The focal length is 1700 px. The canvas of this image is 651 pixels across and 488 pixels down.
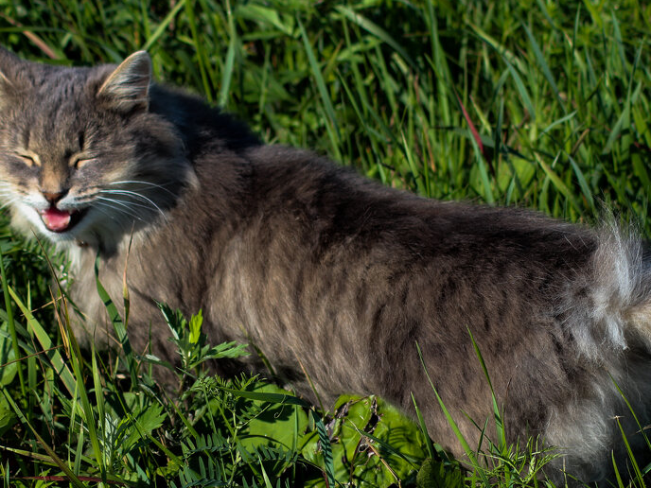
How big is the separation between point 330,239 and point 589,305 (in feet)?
3.22

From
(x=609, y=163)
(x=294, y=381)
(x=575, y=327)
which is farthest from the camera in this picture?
(x=609, y=163)

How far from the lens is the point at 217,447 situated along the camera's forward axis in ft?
14.3

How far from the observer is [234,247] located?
17.5 feet

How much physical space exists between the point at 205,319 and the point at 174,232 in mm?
293

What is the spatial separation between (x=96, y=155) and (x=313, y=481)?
1.46 metres

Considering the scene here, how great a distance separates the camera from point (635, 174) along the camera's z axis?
21.0 feet

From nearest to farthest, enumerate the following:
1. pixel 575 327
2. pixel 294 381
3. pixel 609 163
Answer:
1. pixel 575 327
2. pixel 294 381
3. pixel 609 163

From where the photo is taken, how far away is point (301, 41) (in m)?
7.35

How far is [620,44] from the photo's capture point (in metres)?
6.54

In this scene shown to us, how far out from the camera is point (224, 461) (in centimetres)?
464

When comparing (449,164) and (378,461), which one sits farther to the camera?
(449,164)

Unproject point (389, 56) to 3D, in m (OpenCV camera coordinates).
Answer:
(0.28, -0.82, 7.47)

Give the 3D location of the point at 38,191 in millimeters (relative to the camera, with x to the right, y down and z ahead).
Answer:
(-896, -164, 5357)

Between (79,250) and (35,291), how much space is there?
1.03 ft

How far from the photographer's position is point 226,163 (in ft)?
18.2

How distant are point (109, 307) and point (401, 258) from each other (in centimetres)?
90

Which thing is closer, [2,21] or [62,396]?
[62,396]

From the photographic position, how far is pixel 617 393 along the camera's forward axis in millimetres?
4336

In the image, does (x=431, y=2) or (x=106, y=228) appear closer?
(x=106, y=228)

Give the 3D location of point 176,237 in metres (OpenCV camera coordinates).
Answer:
(-0.47, -0.02, 5.40)

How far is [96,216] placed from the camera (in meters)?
5.47

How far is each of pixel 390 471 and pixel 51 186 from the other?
1.62 meters
